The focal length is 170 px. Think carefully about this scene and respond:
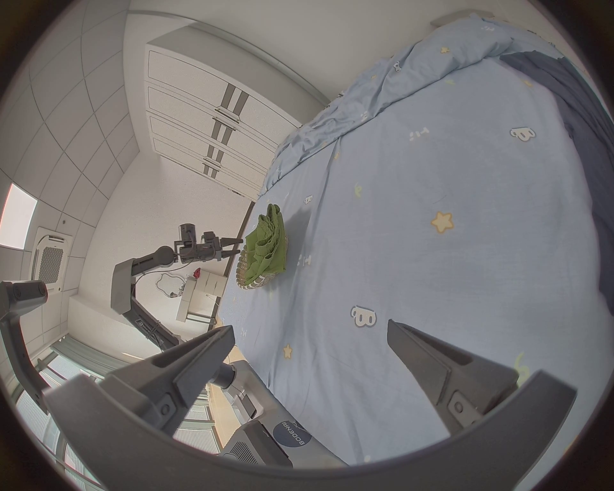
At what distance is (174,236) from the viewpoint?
99.95 inches

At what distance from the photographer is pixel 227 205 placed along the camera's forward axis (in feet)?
10.03

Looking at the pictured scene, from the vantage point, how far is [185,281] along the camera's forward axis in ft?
8.89

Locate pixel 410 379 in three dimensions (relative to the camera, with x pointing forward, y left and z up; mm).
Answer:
(161, -139, -179)

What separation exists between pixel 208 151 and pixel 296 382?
216.6 centimetres

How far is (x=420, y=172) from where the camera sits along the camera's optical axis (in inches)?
10.44

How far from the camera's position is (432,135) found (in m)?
0.26

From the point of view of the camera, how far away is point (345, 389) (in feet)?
0.73

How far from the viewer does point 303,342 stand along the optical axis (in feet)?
1.12

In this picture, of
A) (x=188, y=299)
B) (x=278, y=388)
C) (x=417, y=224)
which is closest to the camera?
(x=417, y=224)

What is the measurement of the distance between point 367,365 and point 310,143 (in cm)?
86.3

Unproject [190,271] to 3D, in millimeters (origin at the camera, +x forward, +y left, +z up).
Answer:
(2802, 2240, -490)

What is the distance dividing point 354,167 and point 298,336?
47.2cm

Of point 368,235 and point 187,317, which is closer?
point 368,235

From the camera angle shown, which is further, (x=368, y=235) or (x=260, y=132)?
(x=260, y=132)

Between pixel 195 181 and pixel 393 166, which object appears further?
pixel 195 181

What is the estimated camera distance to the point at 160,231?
239.4cm

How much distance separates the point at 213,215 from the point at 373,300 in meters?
3.38

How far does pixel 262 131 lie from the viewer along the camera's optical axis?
1237mm

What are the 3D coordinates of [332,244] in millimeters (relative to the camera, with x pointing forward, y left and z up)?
(396, -64, 4)

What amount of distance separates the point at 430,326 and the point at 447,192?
8.22 inches

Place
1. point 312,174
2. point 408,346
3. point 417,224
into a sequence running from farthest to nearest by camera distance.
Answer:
1. point 312,174
2. point 417,224
3. point 408,346

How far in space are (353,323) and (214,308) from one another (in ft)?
11.99
